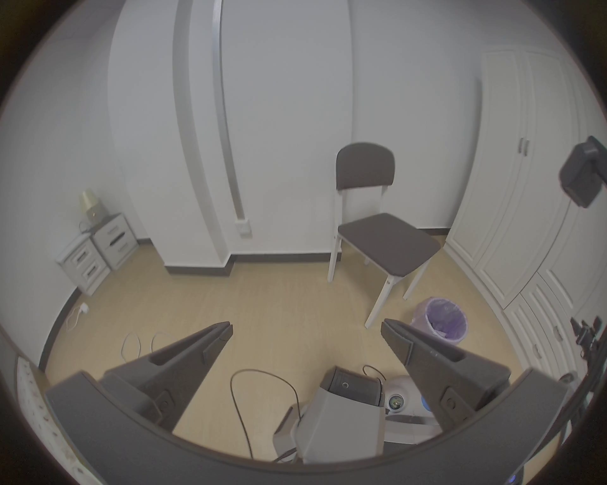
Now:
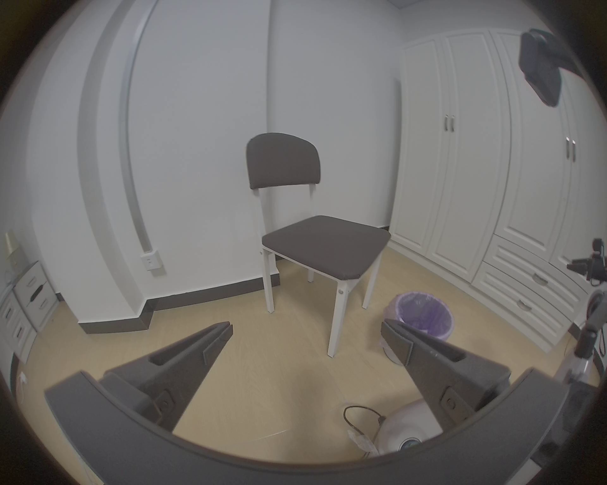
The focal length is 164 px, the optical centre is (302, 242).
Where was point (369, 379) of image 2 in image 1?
[388, 353]
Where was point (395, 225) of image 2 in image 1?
[454, 231]
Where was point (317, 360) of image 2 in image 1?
[355, 327]
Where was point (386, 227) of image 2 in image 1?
[446, 231]
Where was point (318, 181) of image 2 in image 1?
[390, 183]
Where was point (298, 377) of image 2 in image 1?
[338, 335]
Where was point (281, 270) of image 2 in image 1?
[344, 249]
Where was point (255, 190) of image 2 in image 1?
[339, 191]
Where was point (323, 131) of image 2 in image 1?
[402, 130]
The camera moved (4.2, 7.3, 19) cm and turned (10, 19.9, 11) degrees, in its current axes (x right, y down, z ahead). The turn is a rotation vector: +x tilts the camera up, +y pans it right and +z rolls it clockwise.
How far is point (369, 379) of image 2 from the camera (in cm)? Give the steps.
Same point in image 1: (388, 353)
Lens distortion: too large to triangulate
Depth ≈ 47.2 cm
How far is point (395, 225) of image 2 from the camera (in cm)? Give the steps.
Same point in image 1: (454, 231)
Lens distortion: too large to triangulate
Depth ≈ 130.9 cm
